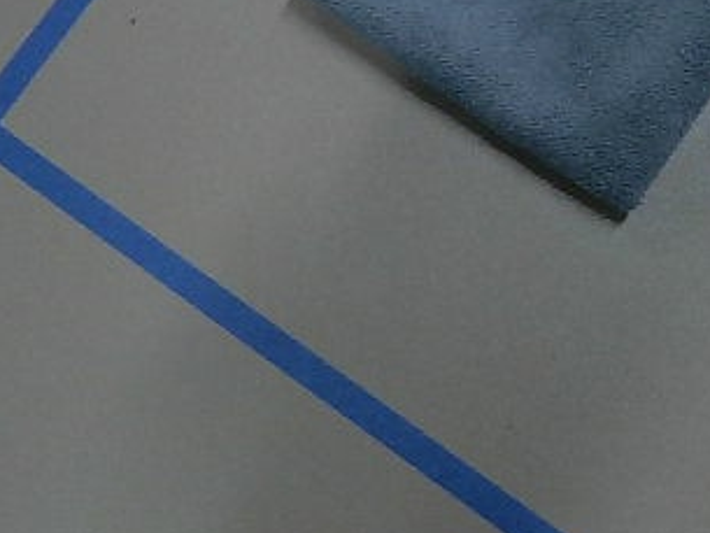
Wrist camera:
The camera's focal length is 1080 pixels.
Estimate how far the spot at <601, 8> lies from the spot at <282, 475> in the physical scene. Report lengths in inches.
6.7
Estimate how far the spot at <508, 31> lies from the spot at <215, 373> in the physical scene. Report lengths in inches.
5.4
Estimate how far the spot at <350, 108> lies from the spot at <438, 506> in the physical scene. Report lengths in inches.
4.9
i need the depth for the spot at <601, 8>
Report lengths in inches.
12.6
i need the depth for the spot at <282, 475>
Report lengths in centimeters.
33.0
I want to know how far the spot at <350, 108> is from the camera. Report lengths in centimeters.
33.5
